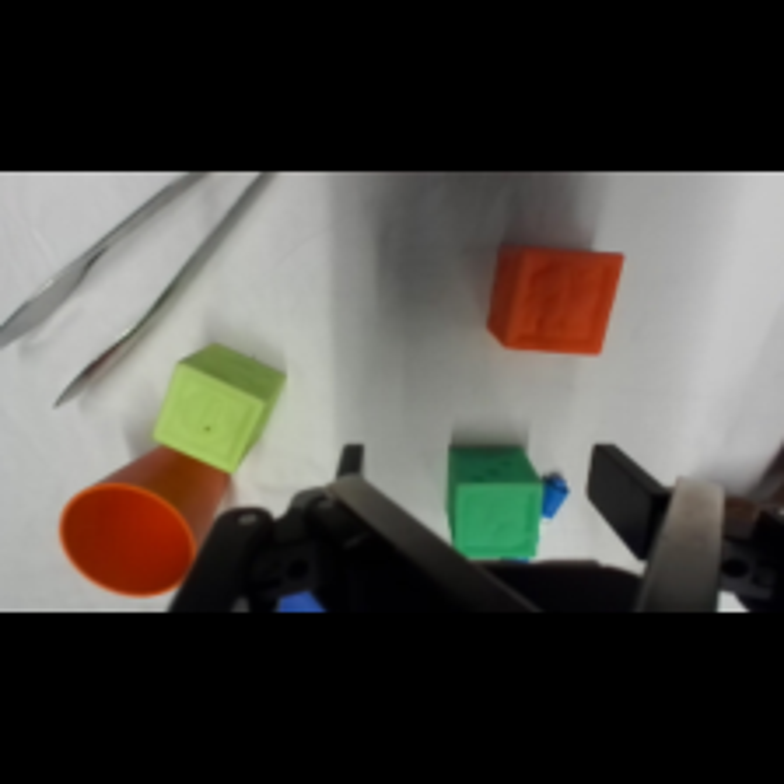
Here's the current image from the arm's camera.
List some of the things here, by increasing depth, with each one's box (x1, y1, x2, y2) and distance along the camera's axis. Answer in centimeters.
- red cube: [490, 245, 623, 357], 22.8 cm
- green cube: [154, 346, 287, 472], 25.0 cm
- green cube: [448, 448, 542, 560], 26.5 cm
- orange cup: [60, 448, 231, 598], 28.6 cm
- small blue object: [542, 476, 570, 522], 30.5 cm

